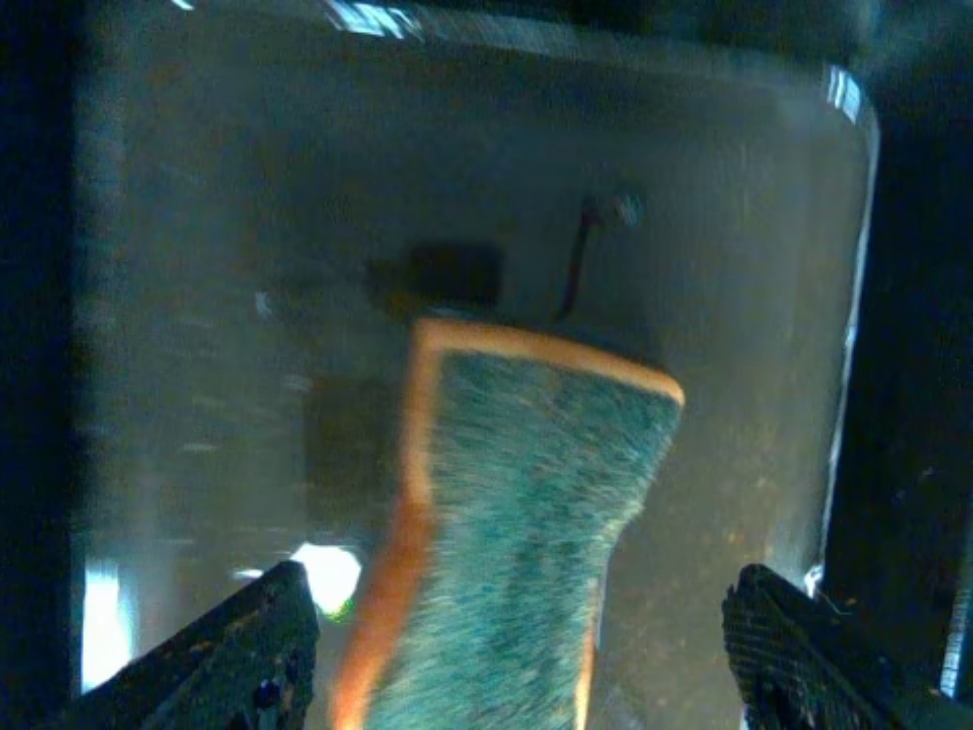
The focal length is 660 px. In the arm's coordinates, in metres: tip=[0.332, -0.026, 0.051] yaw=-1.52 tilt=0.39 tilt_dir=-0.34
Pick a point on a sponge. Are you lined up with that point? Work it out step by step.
Sponge: pixel (542, 418)
Going straight down, the gripper lands at: (492, 523)
Gap right in the picture: about 0.009 m
Gap up in the picture: about 0.021 m
Picture right, in the arm's axes = (cos(yaw), sin(yaw)) = (cos(-1.52), sin(-1.52)) = (0.051, -0.999)
Picture up, in the arm's axes = (-sin(yaw), cos(yaw)) = (0.999, 0.051)
Move = gap right * picture right + gap up * picture up = 0.009 * (0.051, -0.999) + 0.021 * (0.999, 0.051) = (0.021, -0.008) m
Goal = tip + move = (0.332, -0.026) + (0.021, -0.008) = (0.353, -0.034) m
Distance to move = sqrt(0.021^2 + (-0.008)^2) = 0.022 m
Lined up (within 0.02 m)? 0.022 >= 0.02, so no
